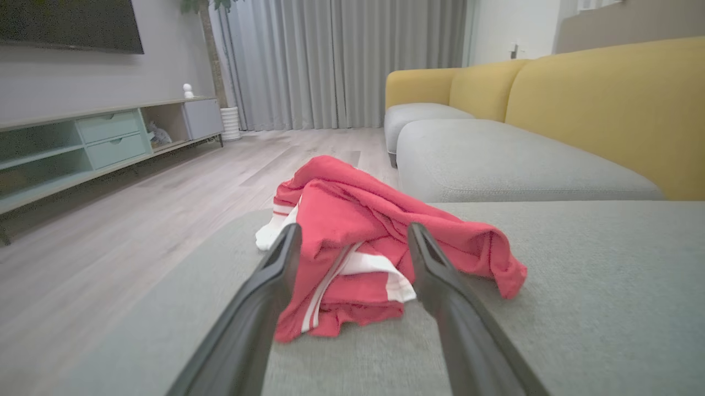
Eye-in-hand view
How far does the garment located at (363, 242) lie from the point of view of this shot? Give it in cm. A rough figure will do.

about 25 centimeters

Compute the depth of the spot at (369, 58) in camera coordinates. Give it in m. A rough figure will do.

about 3.18 meters

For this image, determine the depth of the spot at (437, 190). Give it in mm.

about 657 millimeters

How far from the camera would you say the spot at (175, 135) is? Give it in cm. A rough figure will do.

about 222 centimeters

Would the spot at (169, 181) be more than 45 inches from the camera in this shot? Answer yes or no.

yes

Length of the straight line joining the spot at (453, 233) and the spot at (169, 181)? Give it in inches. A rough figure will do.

about 80 inches

